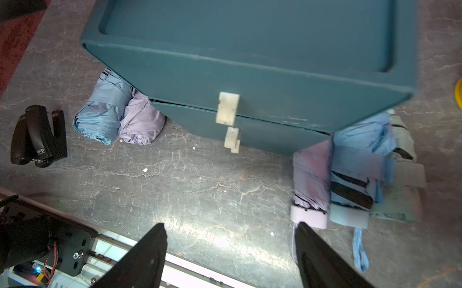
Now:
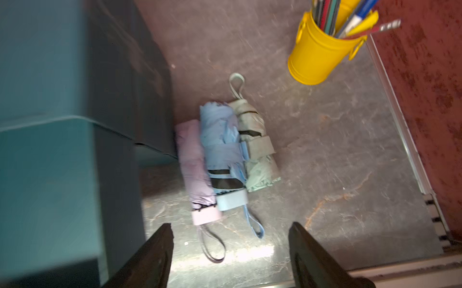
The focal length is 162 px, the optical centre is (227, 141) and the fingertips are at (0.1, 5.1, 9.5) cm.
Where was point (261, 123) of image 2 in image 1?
[413, 146]
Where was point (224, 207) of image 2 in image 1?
[339, 220]
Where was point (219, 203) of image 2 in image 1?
[332, 213]
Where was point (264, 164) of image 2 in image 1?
[407, 195]
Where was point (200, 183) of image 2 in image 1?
[317, 181]
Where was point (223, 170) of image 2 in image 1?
[360, 181]
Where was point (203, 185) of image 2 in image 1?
[319, 185]
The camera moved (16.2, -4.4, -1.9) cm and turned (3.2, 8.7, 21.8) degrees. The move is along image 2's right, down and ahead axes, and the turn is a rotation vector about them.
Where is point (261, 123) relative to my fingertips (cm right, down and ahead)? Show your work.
Same point in image 1: (413, 146)
Lens distortion: small
Without the rotation = (413, 146) rotated by (-3.2, -8.7, -21.8) degrees = (356, 98)
Shift in x = 356 - 261 = 95 px
Pixels from centre = 356 - 227 = 129 px
Depth = (focal length × move right - pixels from centre × move ahead) / shift = (162 × 16.2 - 129 × (-1.9)) / 95 = (2624.4 - (-245.1)) / 95 = 2869.5 / 95 = 30.2 cm
Right of the camera ≈ 6.3 cm
Down from the camera ≈ -3.0 cm
Offset = (right, down, depth) - fingertips = (6.3, -3.0, 30.2) - (0.1, 5.1, 9.5) = (6.2, -8.1, 20.7) cm
If I closed now, would that point be between the fingertips? no
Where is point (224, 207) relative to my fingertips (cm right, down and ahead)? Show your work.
Same point in image 1: (339, 220)
Lens distortion: small
Without the rotation = (339, 220) rotated by (-3.2, -8.7, -21.8) degrees = (329, 183)
Shift in x = 329 - 224 = 105 px
Pixels from centre = 329 - 227 = 102 px
Depth = (focal length × move right - pixels from centre × move ahead) / shift = (162 × 16.2 - 102 × (-1.9)) / 105 = (2624.4 - (-193.8)) / 105 = 2818.2 / 105 = 26.8 cm
Right of the camera ≈ -0.6 cm
Down from the camera ≈ 10.2 cm
Offset = (right, down, depth) - fingertips = (-0.6, 10.2, 26.8) - (0.1, 5.1, 9.5) = (-0.7, 5.1, 17.3) cm
If I closed now, would that point be between the fingertips? no
